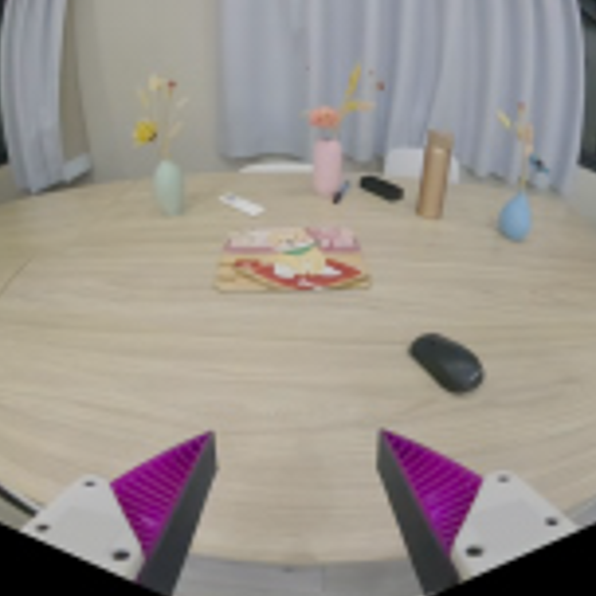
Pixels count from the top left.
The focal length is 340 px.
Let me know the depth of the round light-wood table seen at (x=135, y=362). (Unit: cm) 41.8 centimetres
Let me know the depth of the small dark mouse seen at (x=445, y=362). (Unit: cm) 39.3 centimetres
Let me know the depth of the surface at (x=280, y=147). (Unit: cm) 133.4 centimetres
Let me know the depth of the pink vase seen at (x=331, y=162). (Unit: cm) 77.8 centimetres
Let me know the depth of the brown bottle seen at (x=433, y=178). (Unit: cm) 70.4 centimetres
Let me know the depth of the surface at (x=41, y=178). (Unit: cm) 114.9 centimetres
